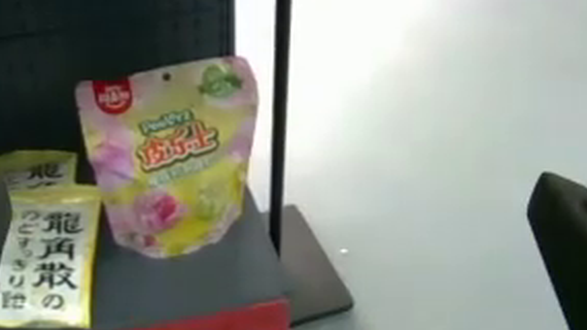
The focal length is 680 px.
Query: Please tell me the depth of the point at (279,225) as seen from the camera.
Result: 1.26 metres.
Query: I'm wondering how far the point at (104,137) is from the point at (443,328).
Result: 0.89 metres.
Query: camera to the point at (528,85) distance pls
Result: 1.92 metres.
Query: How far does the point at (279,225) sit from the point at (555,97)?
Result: 1.00 metres.
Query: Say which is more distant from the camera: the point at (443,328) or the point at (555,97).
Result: The point at (555,97).
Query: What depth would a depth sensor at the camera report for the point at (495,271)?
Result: 1.43 metres.
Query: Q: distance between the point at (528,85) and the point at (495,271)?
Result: 0.69 metres.
